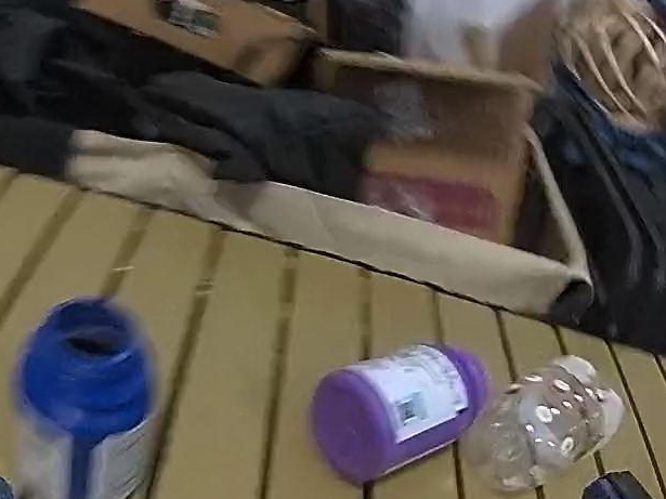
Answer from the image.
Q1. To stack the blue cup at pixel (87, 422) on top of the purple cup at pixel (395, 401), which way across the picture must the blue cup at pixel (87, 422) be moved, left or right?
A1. Right

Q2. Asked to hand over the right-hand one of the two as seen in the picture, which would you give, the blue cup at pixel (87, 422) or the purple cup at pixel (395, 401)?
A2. The purple cup

